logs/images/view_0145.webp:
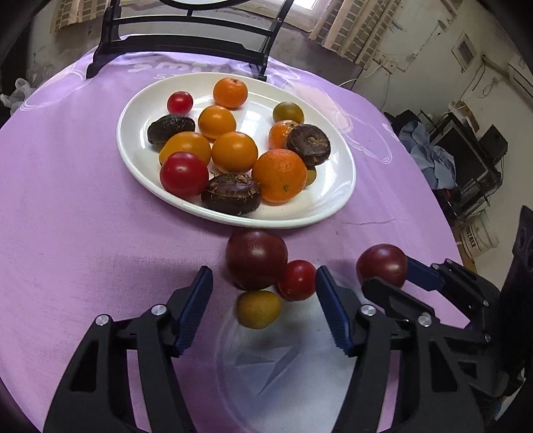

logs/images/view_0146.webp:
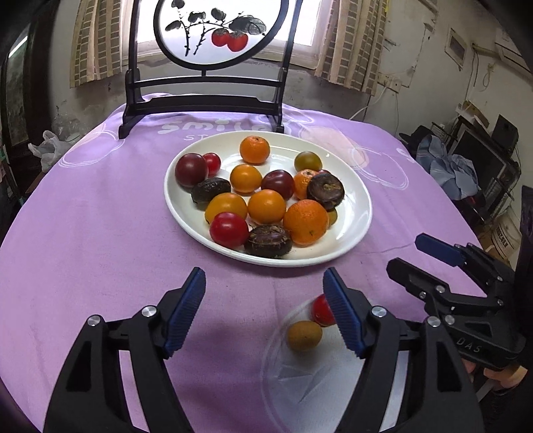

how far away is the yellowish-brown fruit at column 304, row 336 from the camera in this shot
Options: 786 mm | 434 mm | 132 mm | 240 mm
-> 132 mm
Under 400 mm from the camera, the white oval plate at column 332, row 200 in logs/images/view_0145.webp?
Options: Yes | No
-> Yes
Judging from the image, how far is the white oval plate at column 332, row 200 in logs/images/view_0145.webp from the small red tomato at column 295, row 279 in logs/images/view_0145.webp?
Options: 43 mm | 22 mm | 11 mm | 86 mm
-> 86 mm
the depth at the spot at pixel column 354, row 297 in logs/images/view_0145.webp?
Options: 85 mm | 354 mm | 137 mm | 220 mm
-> 85 mm
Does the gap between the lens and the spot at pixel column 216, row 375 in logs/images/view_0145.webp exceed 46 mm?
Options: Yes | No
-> Yes
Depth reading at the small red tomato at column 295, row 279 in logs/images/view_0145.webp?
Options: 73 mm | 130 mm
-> 130 mm
